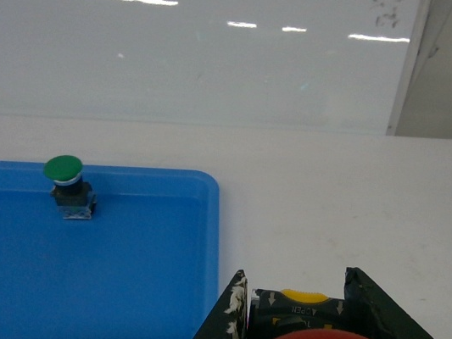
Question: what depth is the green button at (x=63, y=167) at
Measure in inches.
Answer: 14.2 in.

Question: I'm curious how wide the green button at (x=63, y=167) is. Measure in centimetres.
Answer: 3.6 cm.

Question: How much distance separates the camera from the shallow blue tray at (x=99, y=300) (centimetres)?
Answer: 35.0 cm.

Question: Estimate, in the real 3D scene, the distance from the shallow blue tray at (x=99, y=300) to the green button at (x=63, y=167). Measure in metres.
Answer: 0.145 m.

